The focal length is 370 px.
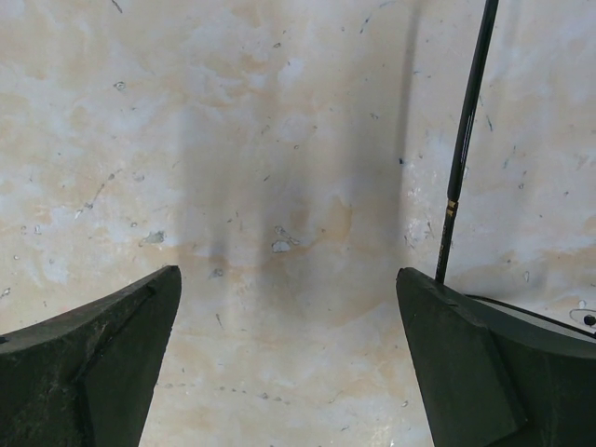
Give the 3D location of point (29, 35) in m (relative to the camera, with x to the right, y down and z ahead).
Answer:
(-0.111, -0.079, 0.149)

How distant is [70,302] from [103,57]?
4.50 inches

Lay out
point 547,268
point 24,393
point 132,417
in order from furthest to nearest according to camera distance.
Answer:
1. point 547,268
2. point 132,417
3. point 24,393

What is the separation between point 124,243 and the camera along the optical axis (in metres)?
0.168

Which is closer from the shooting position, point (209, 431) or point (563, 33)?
point (563, 33)

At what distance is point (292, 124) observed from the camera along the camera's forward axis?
0.152 meters

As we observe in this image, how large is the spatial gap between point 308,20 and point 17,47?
0.399 ft

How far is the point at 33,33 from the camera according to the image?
0.149 m

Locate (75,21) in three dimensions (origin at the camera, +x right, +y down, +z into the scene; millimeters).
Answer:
(-91, -84, 147)

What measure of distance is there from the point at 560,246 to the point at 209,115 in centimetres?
16.2

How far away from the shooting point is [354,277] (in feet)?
0.544

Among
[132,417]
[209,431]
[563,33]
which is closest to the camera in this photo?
[132,417]

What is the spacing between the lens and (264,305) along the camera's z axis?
171 mm

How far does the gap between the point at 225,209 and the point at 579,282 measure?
0.529ft

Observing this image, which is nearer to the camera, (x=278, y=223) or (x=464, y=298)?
(x=464, y=298)

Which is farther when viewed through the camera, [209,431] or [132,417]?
[209,431]

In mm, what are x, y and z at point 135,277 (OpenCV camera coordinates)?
(-77, 24, 171)

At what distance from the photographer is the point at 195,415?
18.7 centimetres

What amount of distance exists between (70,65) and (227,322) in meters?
0.131

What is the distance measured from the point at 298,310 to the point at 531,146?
0.402 ft

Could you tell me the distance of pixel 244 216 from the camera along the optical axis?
16.2cm

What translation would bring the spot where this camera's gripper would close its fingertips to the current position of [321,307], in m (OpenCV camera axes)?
(0.015, 0.018, 0.021)

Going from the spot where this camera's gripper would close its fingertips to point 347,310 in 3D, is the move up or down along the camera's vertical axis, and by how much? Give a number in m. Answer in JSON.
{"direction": "down", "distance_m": 0.019}

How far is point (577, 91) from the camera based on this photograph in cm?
14.4

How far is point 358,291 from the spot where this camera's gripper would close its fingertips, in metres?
0.038

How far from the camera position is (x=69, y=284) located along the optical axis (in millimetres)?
174

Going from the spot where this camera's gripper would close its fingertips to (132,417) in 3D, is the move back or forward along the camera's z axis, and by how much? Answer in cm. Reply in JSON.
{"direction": "back", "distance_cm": 4.3}
